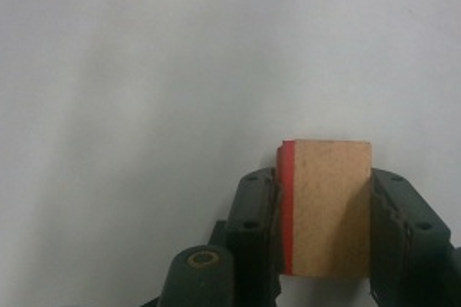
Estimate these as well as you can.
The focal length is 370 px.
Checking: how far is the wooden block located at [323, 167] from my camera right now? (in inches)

3.4 inches

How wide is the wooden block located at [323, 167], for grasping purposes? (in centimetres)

2.0 centimetres

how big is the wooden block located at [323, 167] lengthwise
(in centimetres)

3.1 centimetres

